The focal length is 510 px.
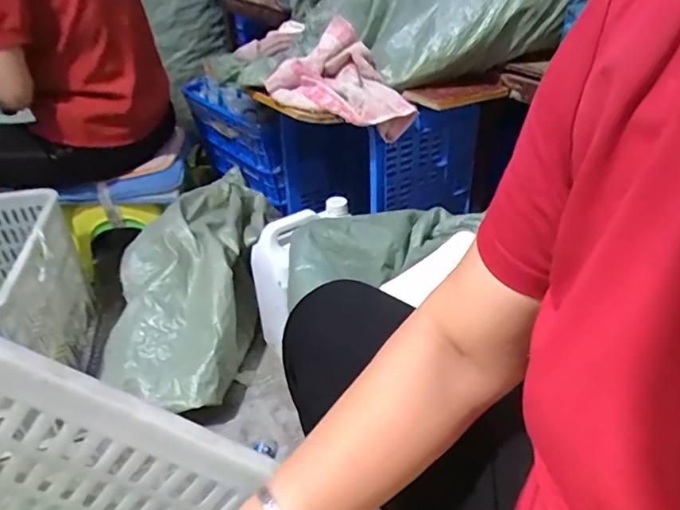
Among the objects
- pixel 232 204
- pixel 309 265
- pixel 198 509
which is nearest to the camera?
pixel 198 509

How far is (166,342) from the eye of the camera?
98.0 centimetres

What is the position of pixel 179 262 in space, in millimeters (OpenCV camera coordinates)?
(-328, 16, 1078)

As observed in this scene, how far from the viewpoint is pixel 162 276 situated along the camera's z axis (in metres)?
1.08

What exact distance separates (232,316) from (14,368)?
686mm

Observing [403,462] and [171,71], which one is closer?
[403,462]

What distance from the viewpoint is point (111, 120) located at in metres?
1.20

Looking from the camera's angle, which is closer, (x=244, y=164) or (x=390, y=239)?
(x=390, y=239)

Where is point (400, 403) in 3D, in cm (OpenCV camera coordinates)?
(4.1, 10.0, 34.2)

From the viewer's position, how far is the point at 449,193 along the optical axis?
1.06 m

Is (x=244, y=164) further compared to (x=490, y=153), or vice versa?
(x=244, y=164)

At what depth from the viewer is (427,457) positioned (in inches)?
13.70

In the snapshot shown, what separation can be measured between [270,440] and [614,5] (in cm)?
85.6

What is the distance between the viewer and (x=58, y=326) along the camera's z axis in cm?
104.9

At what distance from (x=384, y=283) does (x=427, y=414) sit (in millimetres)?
490

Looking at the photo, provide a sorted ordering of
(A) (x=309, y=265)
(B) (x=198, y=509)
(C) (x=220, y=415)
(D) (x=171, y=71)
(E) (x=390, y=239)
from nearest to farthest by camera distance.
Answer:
(B) (x=198, y=509)
(A) (x=309, y=265)
(E) (x=390, y=239)
(C) (x=220, y=415)
(D) (x=171, y=71)

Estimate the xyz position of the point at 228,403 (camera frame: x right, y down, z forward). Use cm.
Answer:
(-20.9, 28.1, 98.3)

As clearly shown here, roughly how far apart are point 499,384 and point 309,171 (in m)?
0.94

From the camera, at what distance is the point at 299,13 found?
1.30 metres

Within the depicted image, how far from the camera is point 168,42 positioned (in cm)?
224.0

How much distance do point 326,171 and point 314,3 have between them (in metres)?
0.37

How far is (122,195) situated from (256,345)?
1.674 feet

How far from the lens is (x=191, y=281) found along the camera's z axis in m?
1.07
